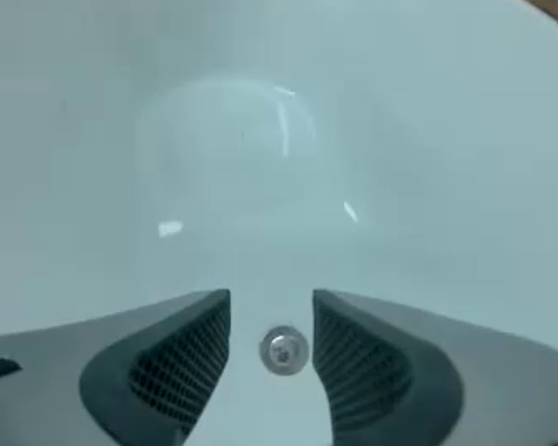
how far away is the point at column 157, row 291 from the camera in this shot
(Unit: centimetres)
32.1 centimetres

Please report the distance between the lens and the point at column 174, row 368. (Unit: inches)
3.3 inches

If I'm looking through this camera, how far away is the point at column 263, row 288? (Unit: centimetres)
35.5 centimetres

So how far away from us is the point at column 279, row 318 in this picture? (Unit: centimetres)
36.0 centimetres

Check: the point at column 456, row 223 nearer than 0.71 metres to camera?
yes

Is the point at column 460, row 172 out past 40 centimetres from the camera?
no

